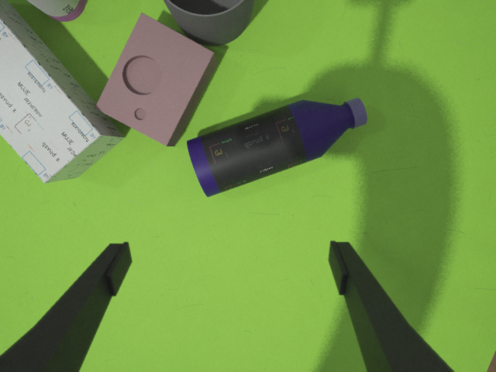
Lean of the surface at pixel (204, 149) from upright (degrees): 58°
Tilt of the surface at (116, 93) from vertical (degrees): 90°
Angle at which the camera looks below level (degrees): 84°
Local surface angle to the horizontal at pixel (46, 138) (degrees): 0°
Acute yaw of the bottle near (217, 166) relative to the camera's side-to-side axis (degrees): 19°
